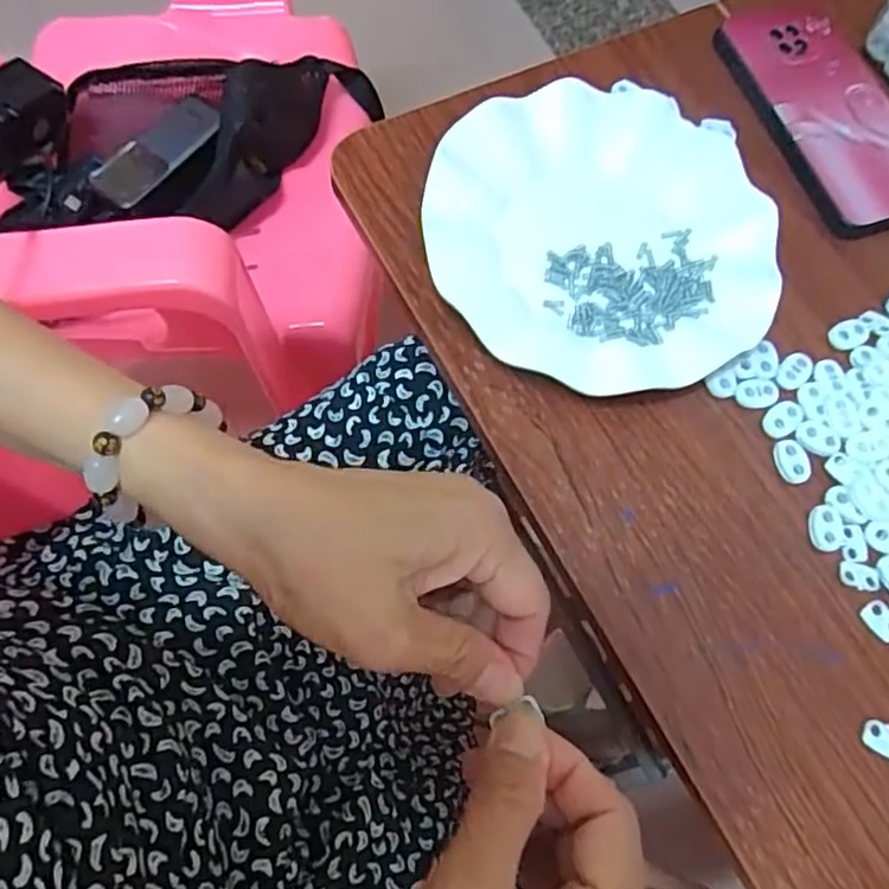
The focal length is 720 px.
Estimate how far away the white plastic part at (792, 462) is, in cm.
36.1
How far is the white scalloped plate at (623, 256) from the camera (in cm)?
38.7
